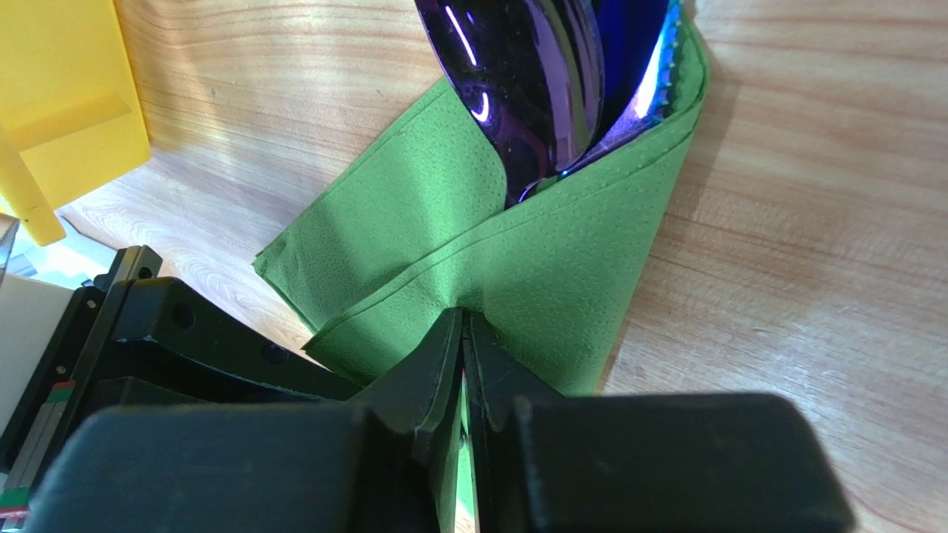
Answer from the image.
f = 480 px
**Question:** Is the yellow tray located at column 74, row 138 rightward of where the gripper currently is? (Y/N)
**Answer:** N

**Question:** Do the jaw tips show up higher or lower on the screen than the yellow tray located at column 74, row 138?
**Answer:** lower

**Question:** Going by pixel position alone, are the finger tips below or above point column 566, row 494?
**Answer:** above

